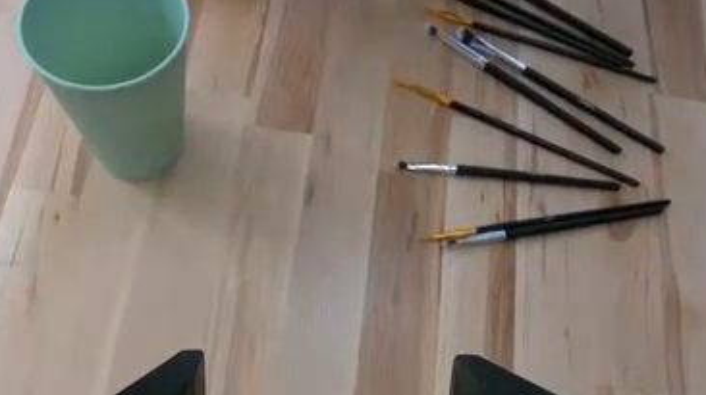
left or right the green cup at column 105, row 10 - left
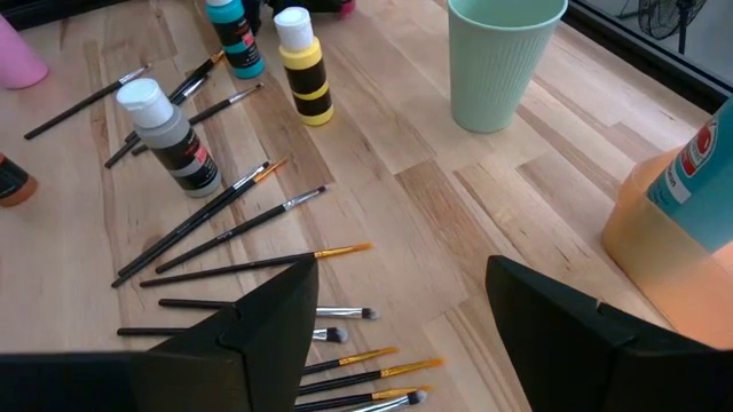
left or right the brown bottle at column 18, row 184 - left
